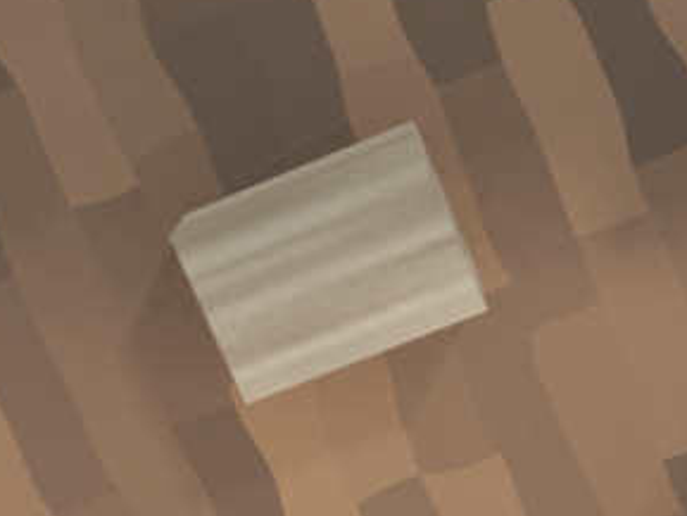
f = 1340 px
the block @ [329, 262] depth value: 8.2 inches
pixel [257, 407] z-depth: 9.1 inches
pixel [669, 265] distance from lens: 8.7 inches
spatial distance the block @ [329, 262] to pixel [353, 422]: 1.4 inches
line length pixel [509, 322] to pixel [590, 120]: 1.4 inches
